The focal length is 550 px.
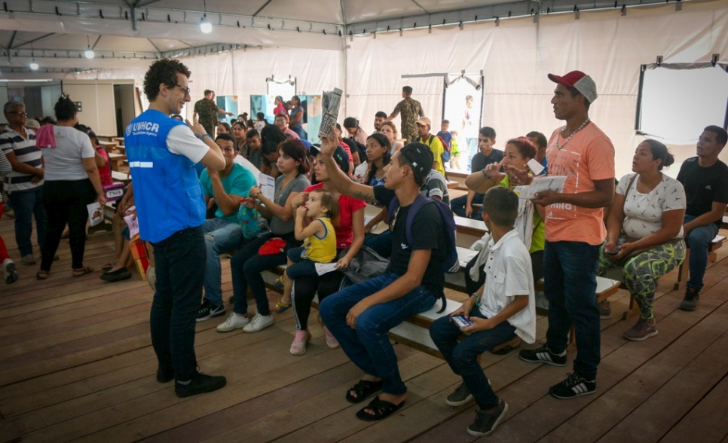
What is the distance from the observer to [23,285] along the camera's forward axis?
476 cm

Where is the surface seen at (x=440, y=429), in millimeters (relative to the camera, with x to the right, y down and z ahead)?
(358, 975, 2574)

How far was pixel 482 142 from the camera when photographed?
18.6 feet

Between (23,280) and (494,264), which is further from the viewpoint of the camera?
(23,280)

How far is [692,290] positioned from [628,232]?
2.48ft

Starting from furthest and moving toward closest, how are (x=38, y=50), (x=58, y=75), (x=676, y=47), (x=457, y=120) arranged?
(x=58, y=75) > (x=38, y=50) > (x=457, y=120) > (x=676, y=47)

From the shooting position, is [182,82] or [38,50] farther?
[38,50]

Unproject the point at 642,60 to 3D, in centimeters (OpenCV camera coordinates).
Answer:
(377, -218, 745)

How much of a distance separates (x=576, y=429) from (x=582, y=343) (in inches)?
16.7

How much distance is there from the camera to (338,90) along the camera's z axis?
2.50 m

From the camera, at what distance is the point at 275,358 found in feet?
11.0

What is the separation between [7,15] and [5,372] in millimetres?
7663

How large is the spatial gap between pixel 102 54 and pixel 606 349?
1832 centimetres

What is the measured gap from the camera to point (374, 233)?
4.38 meters

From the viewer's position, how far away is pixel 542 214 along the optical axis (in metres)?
3.08

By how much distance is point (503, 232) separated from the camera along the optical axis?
2.57m

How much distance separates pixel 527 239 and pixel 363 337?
1191mm

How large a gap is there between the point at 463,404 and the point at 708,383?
140cm

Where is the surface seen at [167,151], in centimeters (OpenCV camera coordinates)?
(-92, -33, 259)

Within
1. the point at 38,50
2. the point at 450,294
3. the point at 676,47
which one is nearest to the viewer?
the point at 450,294

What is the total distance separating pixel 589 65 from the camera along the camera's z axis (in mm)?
8008

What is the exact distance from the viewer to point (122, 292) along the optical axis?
4578 mm

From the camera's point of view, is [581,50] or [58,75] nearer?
[581,50]
